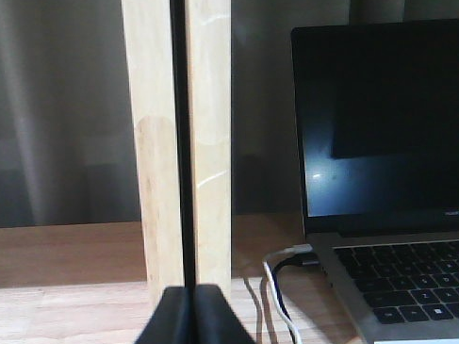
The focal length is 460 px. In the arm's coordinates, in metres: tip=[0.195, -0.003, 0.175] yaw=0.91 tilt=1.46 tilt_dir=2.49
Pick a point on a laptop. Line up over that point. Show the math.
Laptop: at (400, 184)
Spot straight below the gripper: below the picture
Error right in the picture: about 0.206 m
Error up in the picture: about 0.323 m
Picture right, in the arm's axes = (cos(yaw), sin(yaw)) = (cos(0.91), sin(0.91)) = (0.614, 0.790)
Picture up, in the arm's axes = (-sin(yaw), cos(yaw)) = (-0.790, 0.614)
Move = error right * picture right + error up * picture up = 0.206 * (0.614, 0.790) + 0.323 * (-0.790, 0.614) = (-0.129, 0.361) m
New position = tip + move = (0.195, -0.003) + (-0.129, 0.361) = (0.066, 0.358) m
Length of the move = sqrt((-0.129)^2 + 0.361^2) = 0.383 m
Lined up before the move (within 0.02 m)? 0.383 >= 0.02, so no
